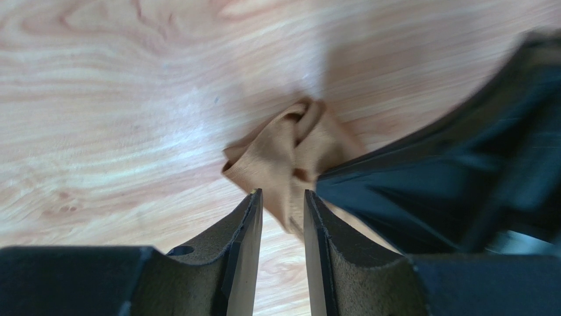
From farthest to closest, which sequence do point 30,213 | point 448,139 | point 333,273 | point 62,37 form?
1. point 30,213
2. point 62,37
3. point 448,139
4. point 333,273

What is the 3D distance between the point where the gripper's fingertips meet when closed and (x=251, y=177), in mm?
43

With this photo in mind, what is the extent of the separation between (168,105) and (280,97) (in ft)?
0.23

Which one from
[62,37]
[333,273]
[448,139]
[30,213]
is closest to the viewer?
[333,273]

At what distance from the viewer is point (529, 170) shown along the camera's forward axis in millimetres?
88

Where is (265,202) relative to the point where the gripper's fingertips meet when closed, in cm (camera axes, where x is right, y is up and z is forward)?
(-1.2, -1.0, 4.5)

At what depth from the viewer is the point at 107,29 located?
0.16 meters

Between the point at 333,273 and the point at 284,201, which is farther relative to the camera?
the point at 284,201

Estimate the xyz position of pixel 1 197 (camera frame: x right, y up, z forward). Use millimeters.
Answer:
(-187, -24, 186)

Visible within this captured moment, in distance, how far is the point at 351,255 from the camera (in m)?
0.07

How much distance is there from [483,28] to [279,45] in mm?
133

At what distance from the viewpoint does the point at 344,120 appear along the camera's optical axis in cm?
19.4

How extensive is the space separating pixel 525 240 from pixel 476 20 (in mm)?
150

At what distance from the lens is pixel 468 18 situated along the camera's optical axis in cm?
17.8

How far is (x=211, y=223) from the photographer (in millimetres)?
213

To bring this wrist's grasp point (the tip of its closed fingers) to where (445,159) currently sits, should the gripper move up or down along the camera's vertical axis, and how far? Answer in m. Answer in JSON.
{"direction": "up", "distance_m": 0.020}

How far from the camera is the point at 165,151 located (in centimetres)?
18.8

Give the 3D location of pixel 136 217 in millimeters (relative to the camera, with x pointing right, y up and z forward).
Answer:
(-106, -41, 203)

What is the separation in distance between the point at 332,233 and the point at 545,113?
0.229 ft

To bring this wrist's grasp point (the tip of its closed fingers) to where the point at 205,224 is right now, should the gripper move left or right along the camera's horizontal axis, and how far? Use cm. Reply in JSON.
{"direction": "left", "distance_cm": 5.8}

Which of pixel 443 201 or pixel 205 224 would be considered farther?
pixel 205 224

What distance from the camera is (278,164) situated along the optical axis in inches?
7.04

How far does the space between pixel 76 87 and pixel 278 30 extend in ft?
0.41

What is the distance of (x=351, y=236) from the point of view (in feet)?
0.29

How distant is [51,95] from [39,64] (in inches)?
0.69

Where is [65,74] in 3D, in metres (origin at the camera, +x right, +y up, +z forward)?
(-0.127, 0.050, 0.163)

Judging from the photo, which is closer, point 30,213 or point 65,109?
point 65,109
